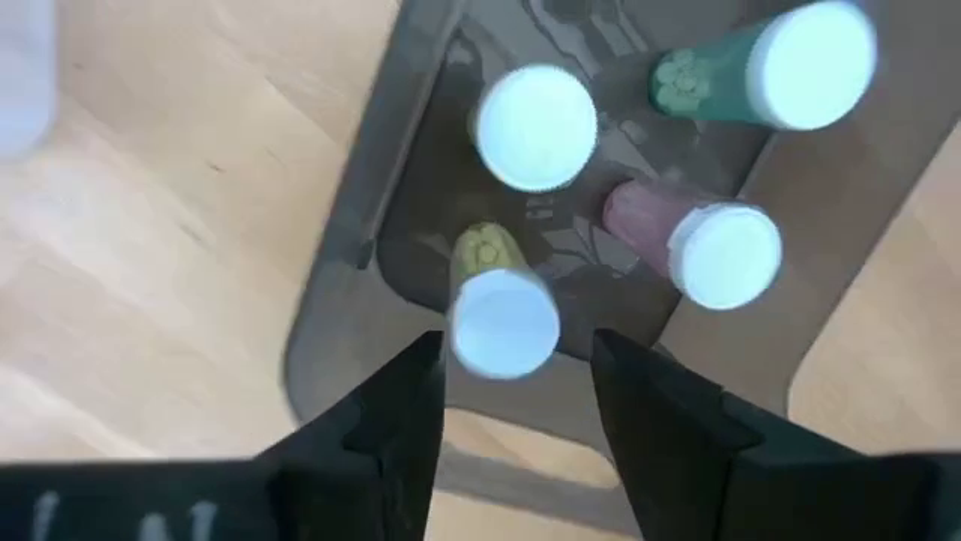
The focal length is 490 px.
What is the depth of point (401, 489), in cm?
7.0
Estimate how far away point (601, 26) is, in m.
0.16
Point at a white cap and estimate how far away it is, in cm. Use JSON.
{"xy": [503, 322], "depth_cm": 10.9}
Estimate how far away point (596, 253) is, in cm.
18.9
